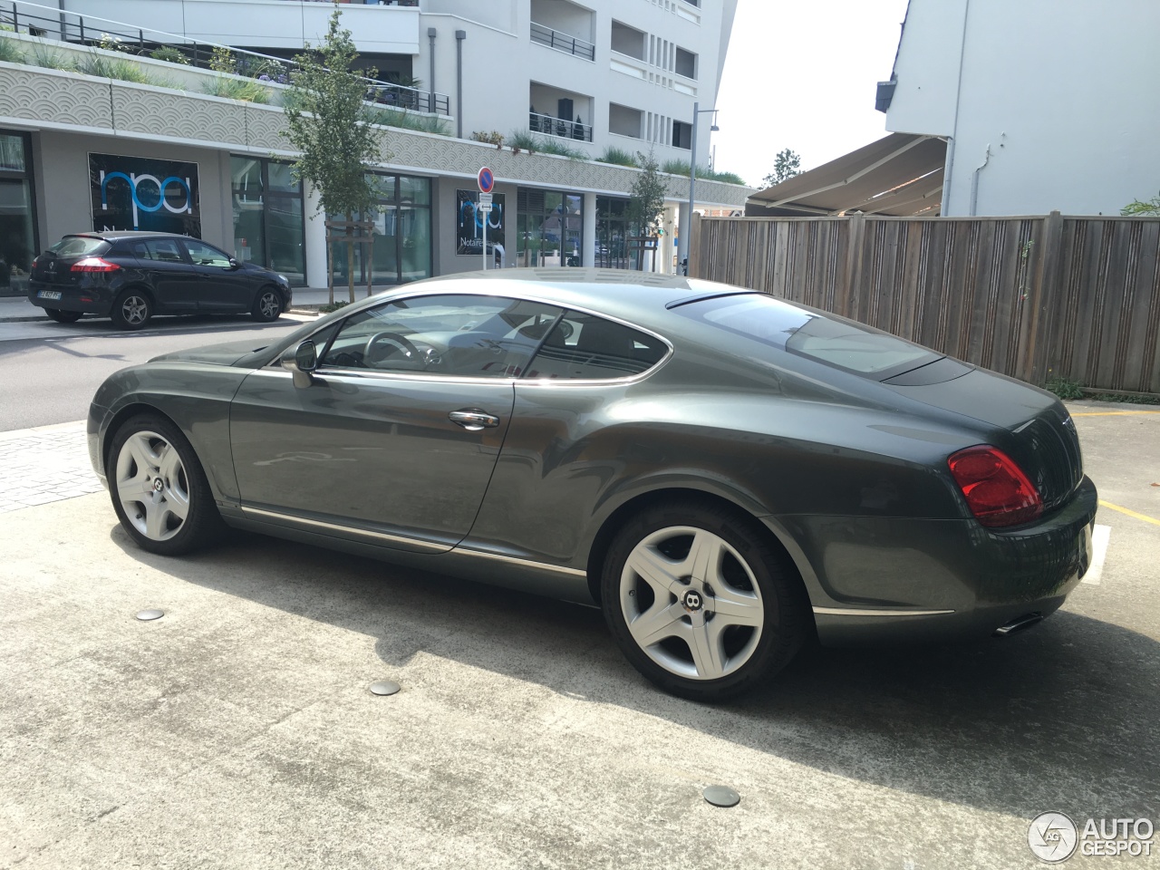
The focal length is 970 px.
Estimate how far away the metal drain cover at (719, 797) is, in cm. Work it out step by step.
Endpoints: (702, 793), (740, 798)
True span ≈ 11.4 cm
Span in pixels = √((740 − 702)² + (798 − 793)²) = 38 px
Distance from the camera = focal length × true span / span in pixels = 970 × 11.4 / 38 = 291.0 cm
